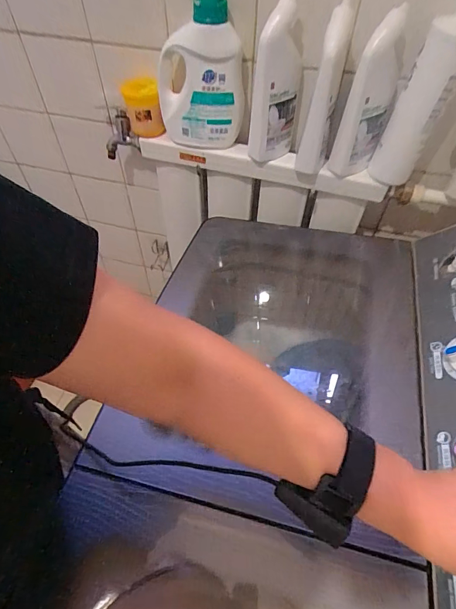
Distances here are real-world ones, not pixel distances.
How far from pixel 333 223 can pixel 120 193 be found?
578 millimetres

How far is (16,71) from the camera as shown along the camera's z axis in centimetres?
84.4

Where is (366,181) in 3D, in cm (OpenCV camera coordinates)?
(25.8, -22.7, 68.3)

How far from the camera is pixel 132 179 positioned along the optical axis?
3.102 feet

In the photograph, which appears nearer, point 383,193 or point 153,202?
point 383,193

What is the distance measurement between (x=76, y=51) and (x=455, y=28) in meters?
0.69

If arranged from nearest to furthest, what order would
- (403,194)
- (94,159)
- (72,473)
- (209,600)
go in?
(209,600) < (72,473) < (403,194) < (94,159)

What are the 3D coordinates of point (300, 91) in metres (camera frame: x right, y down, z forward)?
(0.127, -0.374, 0.645)

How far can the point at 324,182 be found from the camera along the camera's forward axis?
707 mm

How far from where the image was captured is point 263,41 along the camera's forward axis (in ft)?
1.76

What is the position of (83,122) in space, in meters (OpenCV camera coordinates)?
(-0.344, -0.432, 0.872)

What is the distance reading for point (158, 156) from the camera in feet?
2.63

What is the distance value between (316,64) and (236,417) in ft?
2.14

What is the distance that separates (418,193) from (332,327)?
378 mm

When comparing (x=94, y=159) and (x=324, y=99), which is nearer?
(x=324, y=99)

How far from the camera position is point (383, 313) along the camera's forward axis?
87.0cm

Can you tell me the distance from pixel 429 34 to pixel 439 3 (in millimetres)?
61

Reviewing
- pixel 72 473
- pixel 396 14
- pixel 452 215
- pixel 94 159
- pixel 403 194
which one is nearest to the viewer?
pixel 72 473

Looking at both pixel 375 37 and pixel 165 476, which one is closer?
pixel 165 476

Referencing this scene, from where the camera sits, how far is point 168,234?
1.09 metres

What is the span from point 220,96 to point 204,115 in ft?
0.15

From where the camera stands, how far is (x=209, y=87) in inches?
26.07

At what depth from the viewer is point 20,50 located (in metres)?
0.80
